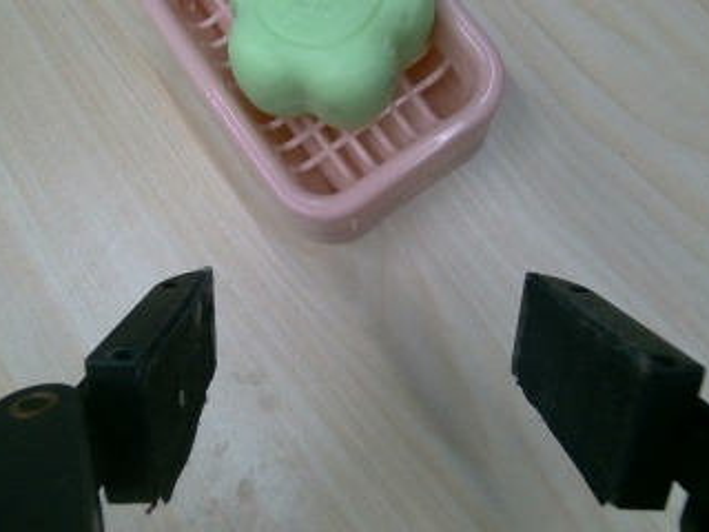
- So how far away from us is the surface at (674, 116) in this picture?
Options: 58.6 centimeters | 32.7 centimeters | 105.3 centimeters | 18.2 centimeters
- 18.2 centimeters
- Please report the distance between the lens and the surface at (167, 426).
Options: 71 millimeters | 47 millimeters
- 71 millimeters
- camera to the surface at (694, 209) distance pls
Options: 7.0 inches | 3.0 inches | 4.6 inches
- 7.0 inches
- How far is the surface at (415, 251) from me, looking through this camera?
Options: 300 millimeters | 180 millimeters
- 180 millimeters
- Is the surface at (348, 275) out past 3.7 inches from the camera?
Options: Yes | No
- Yes
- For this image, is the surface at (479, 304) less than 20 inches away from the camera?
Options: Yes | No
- Yes
